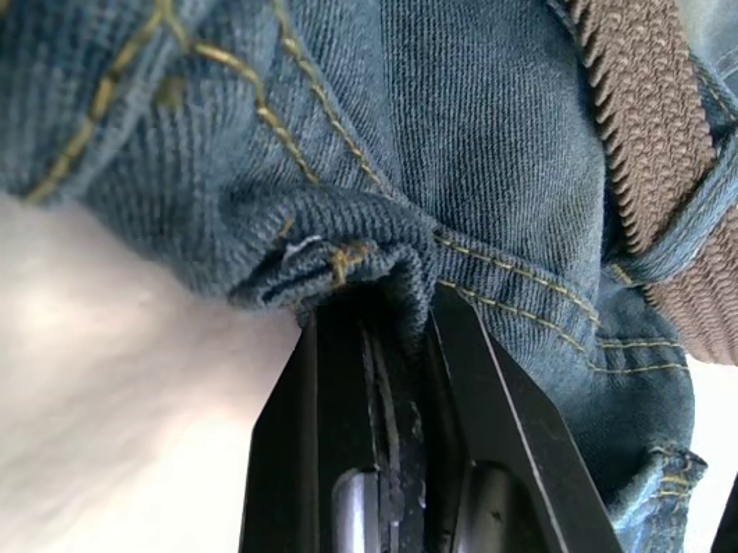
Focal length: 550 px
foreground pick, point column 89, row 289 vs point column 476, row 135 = point column 89, row 289
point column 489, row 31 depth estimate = 0.103 m
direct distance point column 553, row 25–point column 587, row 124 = 0.023 m
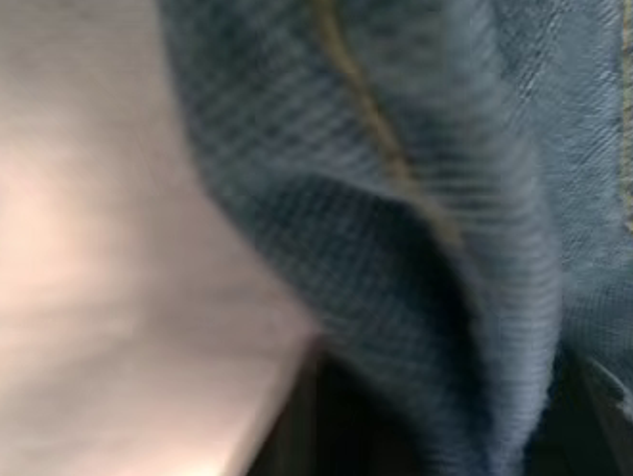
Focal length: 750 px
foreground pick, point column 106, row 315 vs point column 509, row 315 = point column 509, row 315
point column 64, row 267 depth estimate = 0.079 m
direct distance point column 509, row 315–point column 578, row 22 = 0.037 m
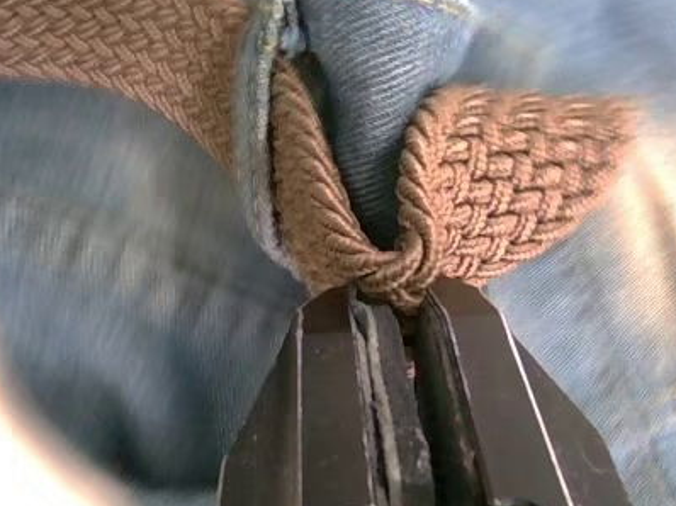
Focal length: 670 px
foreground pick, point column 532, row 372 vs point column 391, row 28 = point column 532, row 372
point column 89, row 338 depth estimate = 0.130 m
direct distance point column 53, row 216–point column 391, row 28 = 0.076 m
